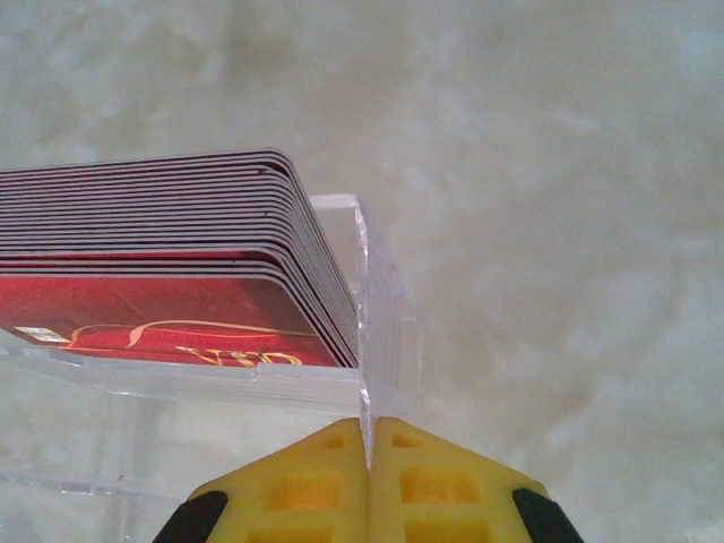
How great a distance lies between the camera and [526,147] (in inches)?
6.84

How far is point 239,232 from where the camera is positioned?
0.241ft

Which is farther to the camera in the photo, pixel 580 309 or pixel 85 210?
pixel 580 309

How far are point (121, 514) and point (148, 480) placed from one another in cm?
2.1

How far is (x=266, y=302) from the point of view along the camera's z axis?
0.261 ft

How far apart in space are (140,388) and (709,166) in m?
0.244

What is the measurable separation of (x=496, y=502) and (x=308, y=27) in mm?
205

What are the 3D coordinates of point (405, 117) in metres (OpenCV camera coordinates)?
(0.018, -0.067, 0.186)

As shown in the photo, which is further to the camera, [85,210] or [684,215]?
[684,215]

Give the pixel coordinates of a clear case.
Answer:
(227, 390)

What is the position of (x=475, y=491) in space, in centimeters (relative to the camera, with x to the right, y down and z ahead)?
(1.6, 3.1, 6.4)

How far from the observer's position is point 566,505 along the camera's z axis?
0.523 feet

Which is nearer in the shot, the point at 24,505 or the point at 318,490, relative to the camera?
the point at 318,490

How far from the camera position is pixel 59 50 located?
0.765 feet

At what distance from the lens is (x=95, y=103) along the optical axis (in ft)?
0.737

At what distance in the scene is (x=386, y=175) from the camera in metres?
0.186

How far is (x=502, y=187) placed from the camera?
0.175 m

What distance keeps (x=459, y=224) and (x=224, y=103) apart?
0.404 ft
